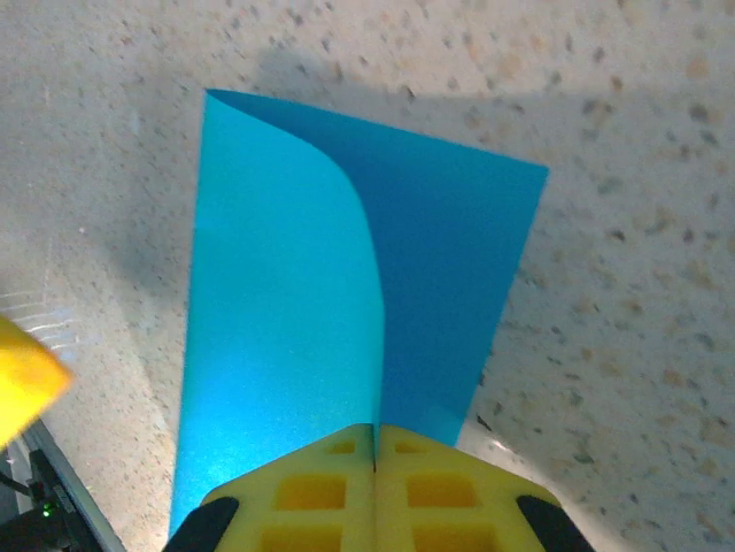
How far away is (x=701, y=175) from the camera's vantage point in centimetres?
6.6

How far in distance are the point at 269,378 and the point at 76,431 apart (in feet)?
1.055

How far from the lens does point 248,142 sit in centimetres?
11.2

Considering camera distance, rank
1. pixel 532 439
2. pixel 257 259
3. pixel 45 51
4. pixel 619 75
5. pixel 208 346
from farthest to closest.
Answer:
pixel 45 51 → pixel 208 346 → pixel 257 259 → pixel 532 439 → pixel 619 75

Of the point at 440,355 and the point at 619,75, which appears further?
the point at 440,355

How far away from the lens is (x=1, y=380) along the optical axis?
13.6cm

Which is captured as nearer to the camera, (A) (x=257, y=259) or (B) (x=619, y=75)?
(B) (x=619, y=75)

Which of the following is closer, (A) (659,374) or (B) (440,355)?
(A) (659,374)

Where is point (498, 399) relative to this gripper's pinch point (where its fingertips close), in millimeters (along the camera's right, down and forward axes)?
(26, -9, 2)

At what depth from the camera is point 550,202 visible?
8.1 centimetres

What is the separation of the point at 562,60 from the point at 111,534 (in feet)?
1.377

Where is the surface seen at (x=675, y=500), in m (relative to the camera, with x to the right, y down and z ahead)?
(0.052, 0.037, 0.076)

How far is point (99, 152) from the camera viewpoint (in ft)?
0.727

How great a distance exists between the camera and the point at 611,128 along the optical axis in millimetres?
72

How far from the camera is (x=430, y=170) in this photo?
9.0cm

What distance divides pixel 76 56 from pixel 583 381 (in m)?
0.265

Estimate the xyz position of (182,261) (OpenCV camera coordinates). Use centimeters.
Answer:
(-7.5, -0.8, 18.1)

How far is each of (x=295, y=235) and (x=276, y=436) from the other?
0.199 feet

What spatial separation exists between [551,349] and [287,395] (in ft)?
0.232

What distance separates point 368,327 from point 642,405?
0.053 metres

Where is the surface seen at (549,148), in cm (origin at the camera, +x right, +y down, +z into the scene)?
(3.2, -2.3, 7.9)

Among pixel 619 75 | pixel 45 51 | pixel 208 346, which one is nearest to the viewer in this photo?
pixel 619 75

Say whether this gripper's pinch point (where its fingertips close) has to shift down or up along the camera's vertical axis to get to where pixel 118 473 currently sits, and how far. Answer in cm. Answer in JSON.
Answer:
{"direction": "down", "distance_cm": 9.2}

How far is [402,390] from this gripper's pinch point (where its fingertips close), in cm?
1.3

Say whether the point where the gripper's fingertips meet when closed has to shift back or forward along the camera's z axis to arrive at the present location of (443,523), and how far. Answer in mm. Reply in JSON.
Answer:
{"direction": "back", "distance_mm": 34}

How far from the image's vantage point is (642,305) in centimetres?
7.4

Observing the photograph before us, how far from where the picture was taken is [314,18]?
0.366 ft
